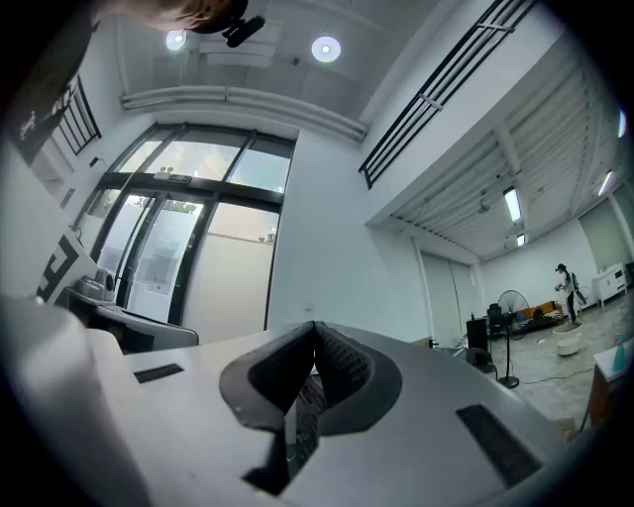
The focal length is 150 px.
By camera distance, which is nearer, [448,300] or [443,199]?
[443,199]

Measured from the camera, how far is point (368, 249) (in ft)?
6.599

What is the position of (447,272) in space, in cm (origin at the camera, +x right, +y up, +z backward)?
(325.5, -57.3, -304.1)

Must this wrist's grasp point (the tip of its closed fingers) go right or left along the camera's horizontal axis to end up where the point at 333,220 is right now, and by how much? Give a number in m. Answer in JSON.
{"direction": "right", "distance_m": 0.225}

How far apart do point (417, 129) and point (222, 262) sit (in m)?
2.994

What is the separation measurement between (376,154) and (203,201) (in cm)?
288.6

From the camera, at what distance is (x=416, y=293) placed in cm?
206.1

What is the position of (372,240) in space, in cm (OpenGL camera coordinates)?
(81.6, 14.3, -211.1)

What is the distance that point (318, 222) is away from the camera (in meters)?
1.876

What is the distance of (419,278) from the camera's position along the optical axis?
2.218 metres

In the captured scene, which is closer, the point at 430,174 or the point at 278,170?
the point at 430,174

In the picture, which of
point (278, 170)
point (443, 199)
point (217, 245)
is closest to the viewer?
point (217, 245)

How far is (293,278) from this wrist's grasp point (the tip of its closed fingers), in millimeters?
1425

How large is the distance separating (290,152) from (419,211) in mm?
2700

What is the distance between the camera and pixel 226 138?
2.336m

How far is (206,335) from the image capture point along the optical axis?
3.917 feet

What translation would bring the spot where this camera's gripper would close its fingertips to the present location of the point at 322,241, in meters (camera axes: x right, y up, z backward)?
(0.072, 0.159, -1.681)

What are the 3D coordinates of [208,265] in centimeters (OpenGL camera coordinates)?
(-122.5, -18.1, -147.8)

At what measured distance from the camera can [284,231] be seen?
1.657 meters

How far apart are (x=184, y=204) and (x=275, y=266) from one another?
5.237 feet

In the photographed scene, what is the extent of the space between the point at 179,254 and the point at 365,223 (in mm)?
2461

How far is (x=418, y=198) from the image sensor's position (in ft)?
6.321

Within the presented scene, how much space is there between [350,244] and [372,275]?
1.673 ft

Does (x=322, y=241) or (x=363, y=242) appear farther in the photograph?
(x=363, y=242)

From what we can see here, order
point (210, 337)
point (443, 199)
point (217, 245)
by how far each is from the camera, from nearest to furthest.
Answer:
1. point (210, 337)
2. point (217, 245)
3. point (443, 199)

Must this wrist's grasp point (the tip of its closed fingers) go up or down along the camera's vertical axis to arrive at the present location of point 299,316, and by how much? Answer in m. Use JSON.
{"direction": "down", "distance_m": 0.587}

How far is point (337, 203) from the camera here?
213.8 centimetres
